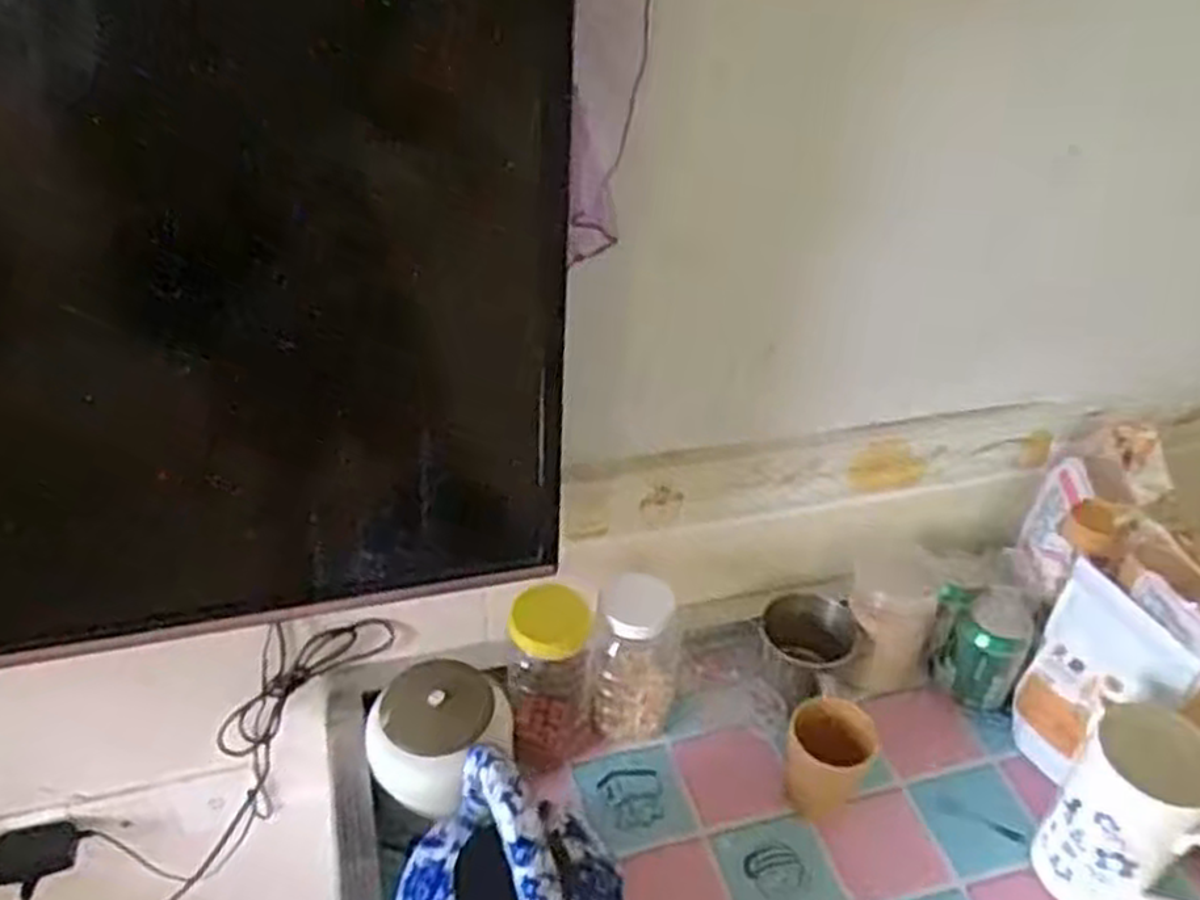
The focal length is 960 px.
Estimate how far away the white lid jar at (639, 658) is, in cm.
87.6
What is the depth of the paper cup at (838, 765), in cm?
83.9
